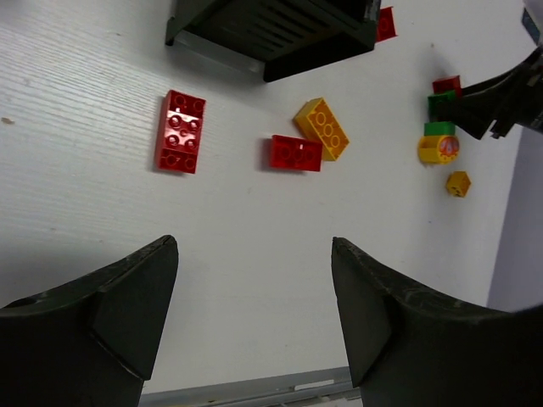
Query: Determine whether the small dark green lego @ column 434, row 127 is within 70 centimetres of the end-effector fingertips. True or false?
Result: True.
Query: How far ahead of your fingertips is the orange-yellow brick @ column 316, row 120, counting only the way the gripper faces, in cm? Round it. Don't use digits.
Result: Twenty-one centimetres.
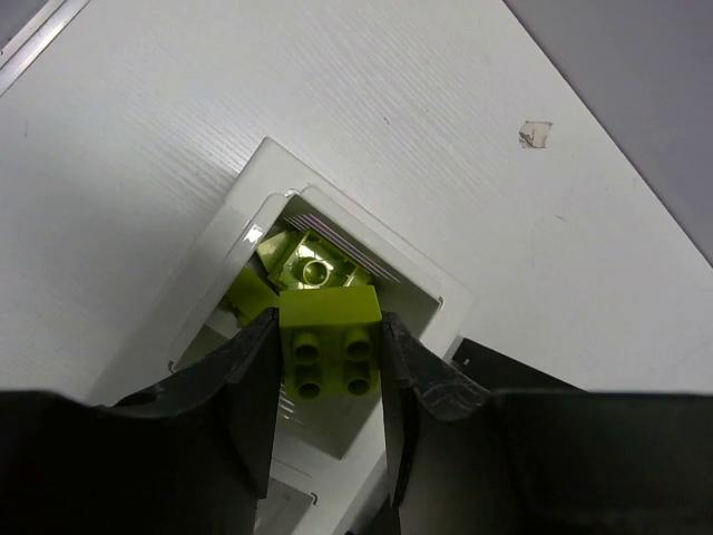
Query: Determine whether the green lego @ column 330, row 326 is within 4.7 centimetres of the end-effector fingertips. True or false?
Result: True.
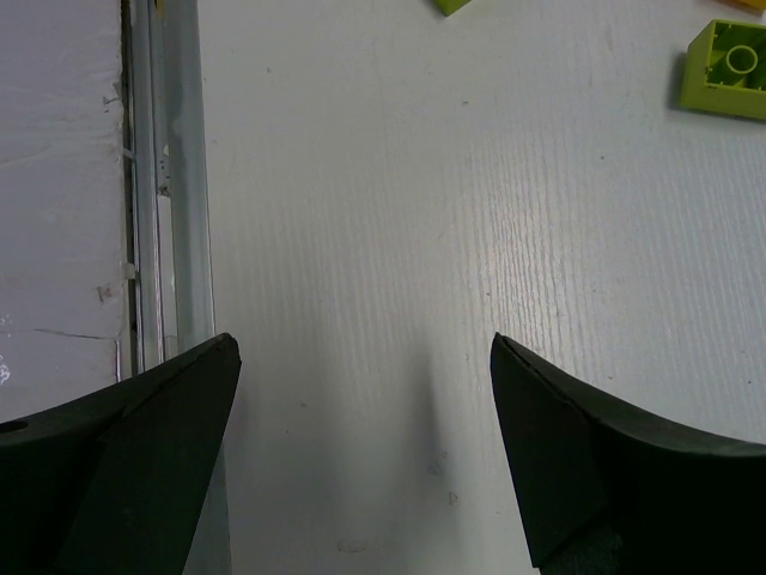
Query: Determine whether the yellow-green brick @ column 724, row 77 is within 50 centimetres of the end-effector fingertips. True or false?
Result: True.
